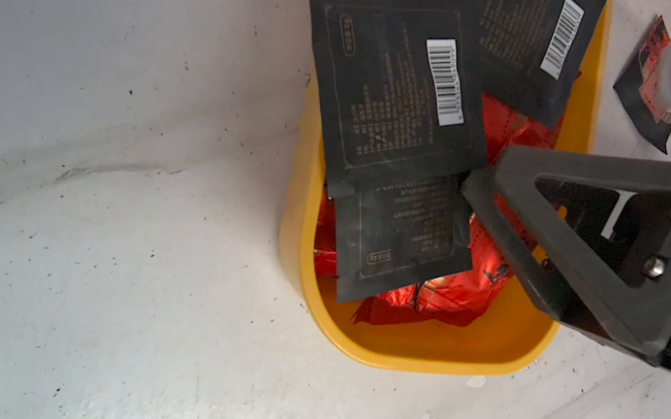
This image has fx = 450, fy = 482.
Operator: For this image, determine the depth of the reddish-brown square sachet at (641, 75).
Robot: It's about 36.8 cm away.
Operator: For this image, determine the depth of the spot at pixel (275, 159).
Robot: It's about 24.0 cm away.
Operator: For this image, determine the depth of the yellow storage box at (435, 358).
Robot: It's about 20.7 cm away.
